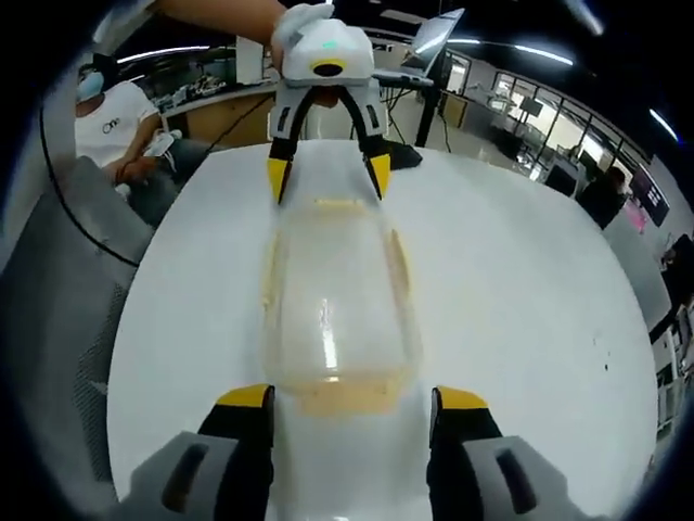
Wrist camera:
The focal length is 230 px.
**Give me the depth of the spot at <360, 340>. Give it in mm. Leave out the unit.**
161

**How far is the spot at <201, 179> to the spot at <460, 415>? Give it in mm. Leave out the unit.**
403

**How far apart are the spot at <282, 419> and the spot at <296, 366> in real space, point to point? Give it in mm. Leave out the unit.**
39

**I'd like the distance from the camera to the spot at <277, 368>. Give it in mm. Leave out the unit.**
142

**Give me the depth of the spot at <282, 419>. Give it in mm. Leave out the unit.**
122

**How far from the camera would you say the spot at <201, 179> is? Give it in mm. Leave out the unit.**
280

